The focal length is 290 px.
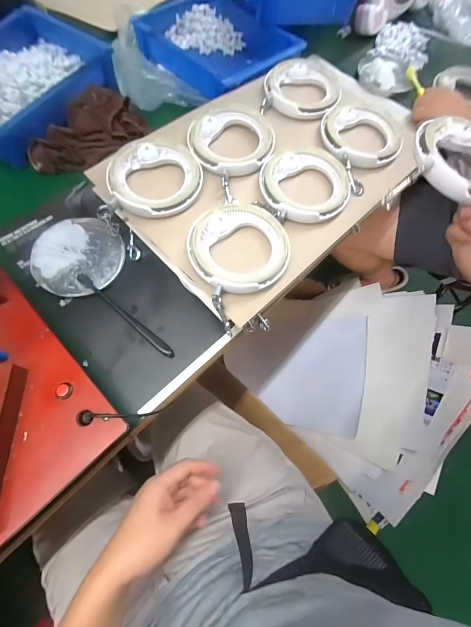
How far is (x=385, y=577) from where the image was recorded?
0.373m

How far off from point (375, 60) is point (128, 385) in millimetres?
821

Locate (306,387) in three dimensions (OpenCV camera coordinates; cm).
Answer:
(21.8, 22.6, 89.6)

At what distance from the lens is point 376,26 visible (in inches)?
26.25

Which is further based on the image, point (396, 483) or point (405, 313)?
point (405, 313)

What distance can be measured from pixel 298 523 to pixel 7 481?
1.297 feet

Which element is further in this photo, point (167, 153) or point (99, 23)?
point (99, 23)

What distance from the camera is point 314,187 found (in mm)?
451

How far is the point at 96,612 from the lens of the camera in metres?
0.275

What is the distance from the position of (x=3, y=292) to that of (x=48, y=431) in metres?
0.185

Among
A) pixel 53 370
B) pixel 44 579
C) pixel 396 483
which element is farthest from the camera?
pixel 396 483

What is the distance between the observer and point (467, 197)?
0.334 meters

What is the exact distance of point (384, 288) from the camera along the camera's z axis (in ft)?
3.346

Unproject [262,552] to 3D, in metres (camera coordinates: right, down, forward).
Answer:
(0.036, 0.322, 0.394)

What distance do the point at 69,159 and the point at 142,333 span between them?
33.4cm

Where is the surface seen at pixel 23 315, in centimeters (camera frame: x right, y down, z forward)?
(-26.2, 0.3, 36.3)

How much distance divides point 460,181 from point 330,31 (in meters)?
0.672

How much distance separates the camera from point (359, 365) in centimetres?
80.8

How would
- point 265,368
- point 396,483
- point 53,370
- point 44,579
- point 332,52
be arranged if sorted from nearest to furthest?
point 53,370, point 44,579, point 396,483, point 332,52, point 265,368

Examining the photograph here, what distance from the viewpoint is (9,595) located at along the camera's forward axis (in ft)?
2.892

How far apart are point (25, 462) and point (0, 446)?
0.102 feet

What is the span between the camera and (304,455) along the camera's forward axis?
0.740 meters

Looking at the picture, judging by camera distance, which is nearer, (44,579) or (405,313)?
(44,579)
